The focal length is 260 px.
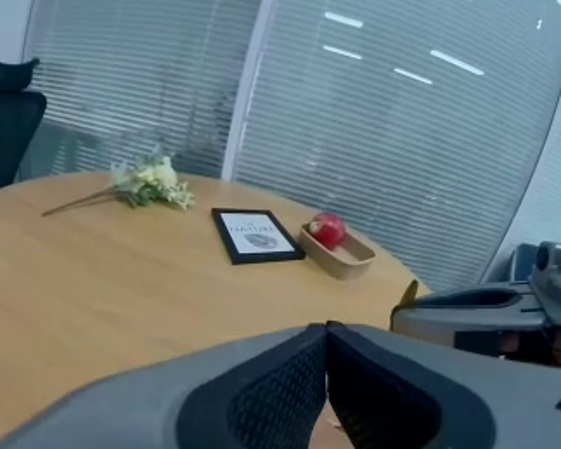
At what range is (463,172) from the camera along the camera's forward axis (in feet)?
2.43

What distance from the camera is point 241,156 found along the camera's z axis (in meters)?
0.82

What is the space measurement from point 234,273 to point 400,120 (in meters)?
0.65

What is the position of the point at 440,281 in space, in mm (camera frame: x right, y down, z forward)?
(628, 242, 923)

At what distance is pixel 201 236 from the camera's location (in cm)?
51.0

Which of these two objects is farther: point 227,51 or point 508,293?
point 227,51

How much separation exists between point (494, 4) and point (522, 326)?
1.00 m

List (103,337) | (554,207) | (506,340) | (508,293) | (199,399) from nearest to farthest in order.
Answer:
(199,399)
(506,340)
(508,293)
(103,337)
(554,207)

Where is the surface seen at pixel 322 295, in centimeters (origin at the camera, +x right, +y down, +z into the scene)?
(7.1, 12.3, 44.0)

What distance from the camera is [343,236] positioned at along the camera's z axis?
0.55 metres

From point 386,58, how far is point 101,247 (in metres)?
0.84

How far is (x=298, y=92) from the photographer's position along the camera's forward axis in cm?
72.0

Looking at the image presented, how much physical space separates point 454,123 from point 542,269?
0.75 metres

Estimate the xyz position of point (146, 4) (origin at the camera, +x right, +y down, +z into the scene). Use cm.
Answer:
(-46.8, -70.3, 65.0)

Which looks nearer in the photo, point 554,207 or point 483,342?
point 483,342

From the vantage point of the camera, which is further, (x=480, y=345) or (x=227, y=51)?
(x=227, y=51)

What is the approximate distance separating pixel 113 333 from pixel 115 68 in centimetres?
89.5

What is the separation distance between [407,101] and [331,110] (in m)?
0.24

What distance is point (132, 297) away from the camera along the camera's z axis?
0.34 m

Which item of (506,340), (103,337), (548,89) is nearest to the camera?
(506,340)

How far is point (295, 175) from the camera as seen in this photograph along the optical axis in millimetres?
826

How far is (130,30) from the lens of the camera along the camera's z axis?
691 mm

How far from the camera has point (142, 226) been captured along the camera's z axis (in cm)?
48.5
